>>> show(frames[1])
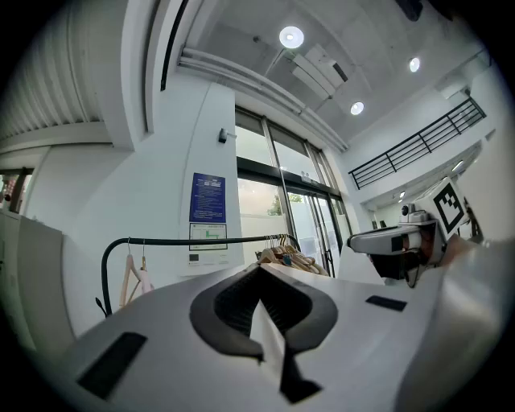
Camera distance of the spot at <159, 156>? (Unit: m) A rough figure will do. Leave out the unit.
0.9
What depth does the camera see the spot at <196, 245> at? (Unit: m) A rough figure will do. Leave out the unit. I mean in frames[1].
0.8
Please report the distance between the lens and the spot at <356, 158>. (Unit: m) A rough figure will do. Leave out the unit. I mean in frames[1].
4.1
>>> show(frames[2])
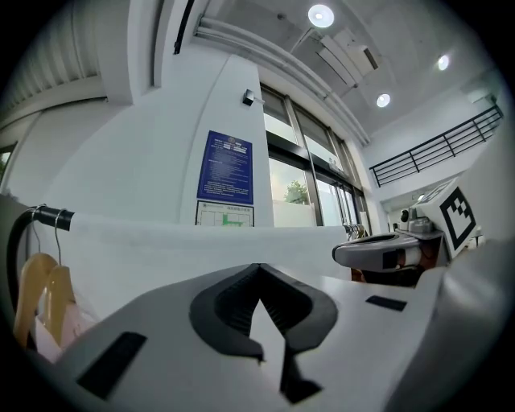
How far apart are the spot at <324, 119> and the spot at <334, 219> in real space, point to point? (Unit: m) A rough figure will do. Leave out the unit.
3.1
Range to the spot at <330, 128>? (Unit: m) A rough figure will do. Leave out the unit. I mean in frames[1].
3.6
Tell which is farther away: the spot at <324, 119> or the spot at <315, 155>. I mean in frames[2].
spot at <324, 119>
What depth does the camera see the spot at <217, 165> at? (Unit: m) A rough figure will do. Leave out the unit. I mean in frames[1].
1.2
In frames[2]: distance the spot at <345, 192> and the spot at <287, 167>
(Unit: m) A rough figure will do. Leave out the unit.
1.5
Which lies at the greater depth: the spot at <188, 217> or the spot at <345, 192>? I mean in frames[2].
spot at <345, 192>
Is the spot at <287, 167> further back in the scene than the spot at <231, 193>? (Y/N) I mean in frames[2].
Y
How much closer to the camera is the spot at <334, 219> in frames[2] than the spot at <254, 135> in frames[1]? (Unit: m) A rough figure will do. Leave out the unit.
0.6
